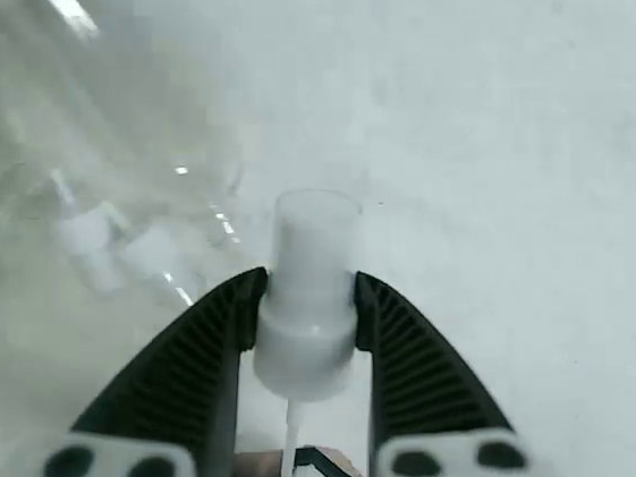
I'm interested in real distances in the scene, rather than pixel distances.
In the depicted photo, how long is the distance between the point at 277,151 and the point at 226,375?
4.55 inches

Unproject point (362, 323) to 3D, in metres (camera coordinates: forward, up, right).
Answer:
(0.123, -0.020, 0.011)

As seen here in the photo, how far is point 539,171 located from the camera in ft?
0.646

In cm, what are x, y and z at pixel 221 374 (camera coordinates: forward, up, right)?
(9.8, -2.6, -1.8)

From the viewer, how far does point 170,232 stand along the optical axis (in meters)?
0.211

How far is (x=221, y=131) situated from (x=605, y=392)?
0.709 feet

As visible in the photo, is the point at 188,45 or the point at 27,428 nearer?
the point at 188,45

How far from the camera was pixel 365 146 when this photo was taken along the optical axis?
196 mm

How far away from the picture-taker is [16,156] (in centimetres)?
20.7

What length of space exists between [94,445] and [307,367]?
0.055m

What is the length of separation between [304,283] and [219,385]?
0.032 m

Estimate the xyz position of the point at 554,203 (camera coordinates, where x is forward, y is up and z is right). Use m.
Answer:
(0.203, 0.014, 0.095)

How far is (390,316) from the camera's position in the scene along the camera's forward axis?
0.116 m

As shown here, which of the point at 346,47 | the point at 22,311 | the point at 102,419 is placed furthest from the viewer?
the point at 22,311

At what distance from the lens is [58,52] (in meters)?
0.188

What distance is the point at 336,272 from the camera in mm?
120

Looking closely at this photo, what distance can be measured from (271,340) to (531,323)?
0.152 m

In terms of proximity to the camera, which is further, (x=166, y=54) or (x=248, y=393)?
(x=248, y=393)

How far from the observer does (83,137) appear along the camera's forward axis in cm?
20.1

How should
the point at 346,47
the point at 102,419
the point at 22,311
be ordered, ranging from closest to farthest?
1. the point at 102,419
2. the point at 346,47
3. the point at 22,311

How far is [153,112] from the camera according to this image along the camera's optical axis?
195mm

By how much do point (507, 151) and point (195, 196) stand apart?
124 millimetres
